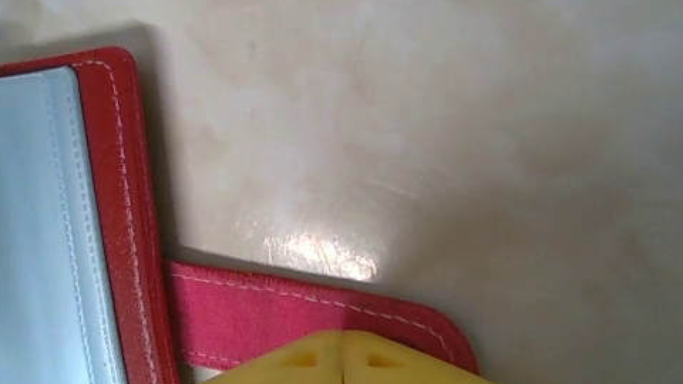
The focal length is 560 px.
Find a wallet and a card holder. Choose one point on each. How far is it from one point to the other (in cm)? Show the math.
Wallet: at (44, 320), depth ≈ 11.6 cm
Card holder: at (37, 369), depth ≈ 11.9 cm
Gap across the image ≈ 1.2 cm
Depth gap = 11.9 - 11.6 = 0.3 cm
Distance = √(gap across the image² + depth gap²) = √(1.2² + 0.3²) = 1.2 cm
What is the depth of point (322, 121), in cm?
9.1
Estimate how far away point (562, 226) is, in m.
0.076
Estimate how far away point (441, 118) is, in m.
0.082
